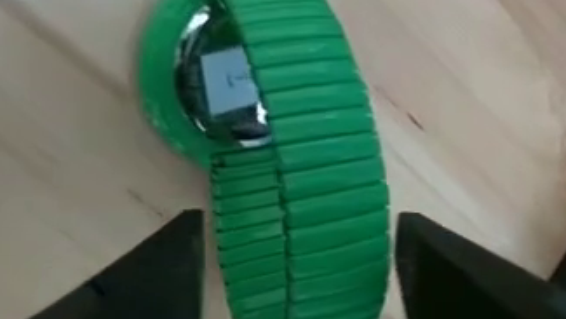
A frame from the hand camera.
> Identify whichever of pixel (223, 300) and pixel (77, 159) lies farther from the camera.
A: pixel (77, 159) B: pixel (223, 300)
B
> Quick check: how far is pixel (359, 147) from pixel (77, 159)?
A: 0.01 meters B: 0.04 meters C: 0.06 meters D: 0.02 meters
C
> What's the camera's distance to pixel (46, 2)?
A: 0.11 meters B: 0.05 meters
A
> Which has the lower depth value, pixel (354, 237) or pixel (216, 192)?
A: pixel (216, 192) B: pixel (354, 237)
B
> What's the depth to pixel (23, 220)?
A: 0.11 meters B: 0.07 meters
A
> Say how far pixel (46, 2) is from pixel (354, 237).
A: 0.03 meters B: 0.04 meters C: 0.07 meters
C
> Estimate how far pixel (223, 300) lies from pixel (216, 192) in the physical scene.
0.03 meters
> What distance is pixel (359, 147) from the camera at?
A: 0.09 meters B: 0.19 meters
A
